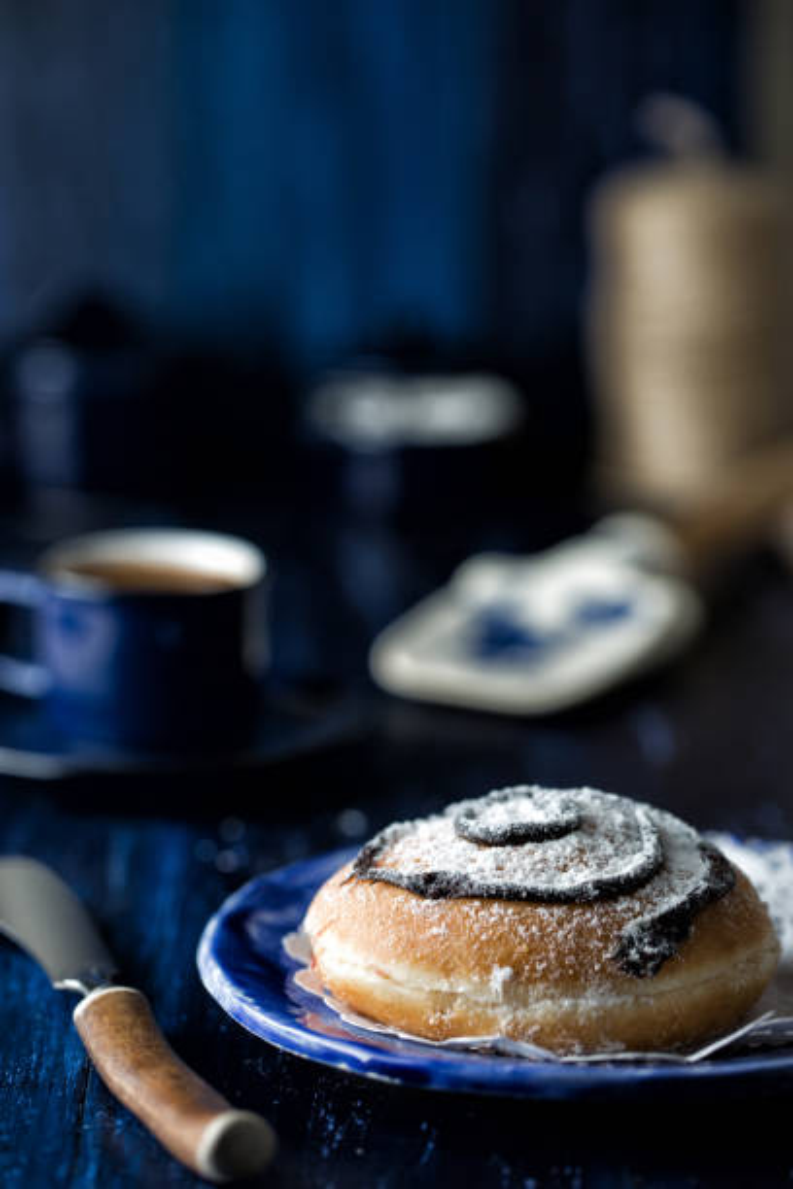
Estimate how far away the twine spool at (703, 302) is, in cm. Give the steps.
Edge pixels: (683, 99), (683, 504)
Actual size: about 21.8 cm
Size in pixels = 504 - 99 = 405 px
Focal length: about 2940 px
Distance from the camera = focal length * actual size / size in pixels = 2940 * 21.8 / 405 = 158.3 cm
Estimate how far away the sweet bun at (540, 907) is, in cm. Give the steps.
Edge pixels: (301, 928), (775, 928)
Actual size: about 11.4 cm
Size in pixels = 775 - 301 = 474 px
Distance from the camera = focal length * actual size / size in pixels = 2940 * 11.4 / 474 = 70.7 cm
